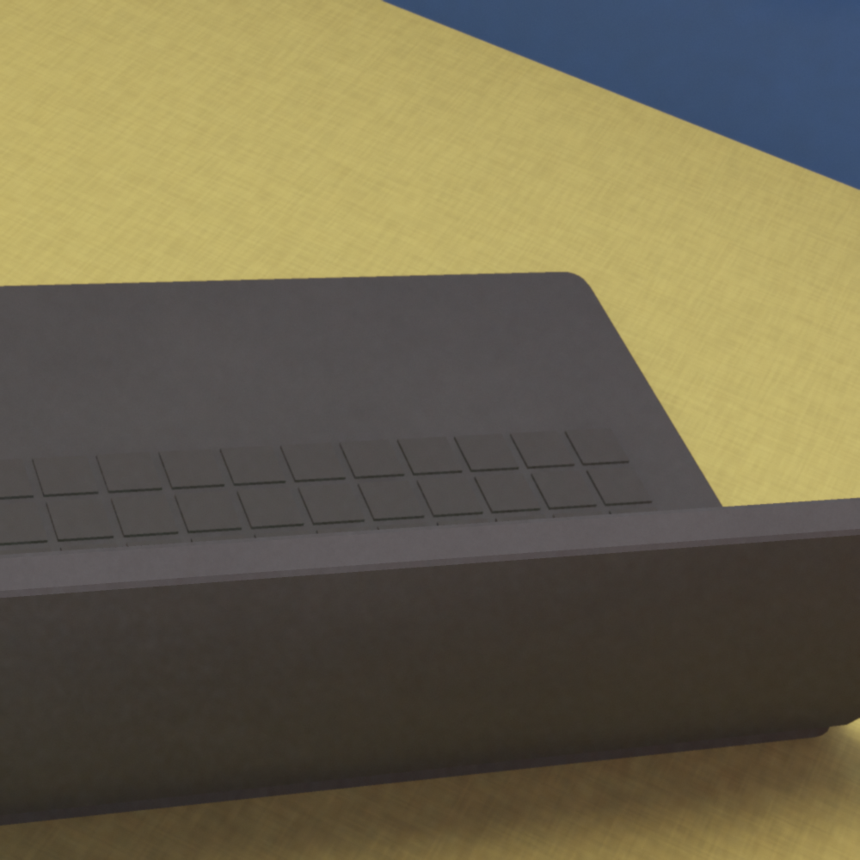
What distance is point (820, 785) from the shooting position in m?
0.71

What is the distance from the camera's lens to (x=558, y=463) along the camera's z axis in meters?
0.77

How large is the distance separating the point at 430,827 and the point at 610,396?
19.6cm

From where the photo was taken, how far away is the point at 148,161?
0.88 metres

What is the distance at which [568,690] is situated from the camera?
0.60m

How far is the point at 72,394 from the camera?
0.75 meters

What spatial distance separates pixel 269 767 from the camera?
0.63 m

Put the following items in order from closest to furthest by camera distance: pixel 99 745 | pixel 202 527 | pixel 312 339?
1. pixel 99 745
2. pixel 202 527
3. pixel 312 339

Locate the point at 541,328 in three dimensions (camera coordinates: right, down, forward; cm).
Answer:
(3.7, -3.4, 83.0)

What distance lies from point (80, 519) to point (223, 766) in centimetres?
11.7

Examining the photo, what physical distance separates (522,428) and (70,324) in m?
0.14

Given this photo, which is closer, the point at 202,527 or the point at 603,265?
the point at 202,527

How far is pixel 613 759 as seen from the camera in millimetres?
696

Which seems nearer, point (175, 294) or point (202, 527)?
point (202, 527)

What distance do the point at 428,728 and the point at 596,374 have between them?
226mm

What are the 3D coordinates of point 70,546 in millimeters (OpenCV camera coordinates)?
(-101, 33, 697)

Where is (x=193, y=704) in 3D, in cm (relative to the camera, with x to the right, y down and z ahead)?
(-5.2, 6.0, 54.8)

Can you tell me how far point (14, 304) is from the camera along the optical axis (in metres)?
0.78

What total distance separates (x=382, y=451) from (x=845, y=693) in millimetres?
167

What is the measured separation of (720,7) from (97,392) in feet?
1.07

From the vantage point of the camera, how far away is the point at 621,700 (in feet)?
2.06

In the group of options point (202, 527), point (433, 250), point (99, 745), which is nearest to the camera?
point (99, 745)
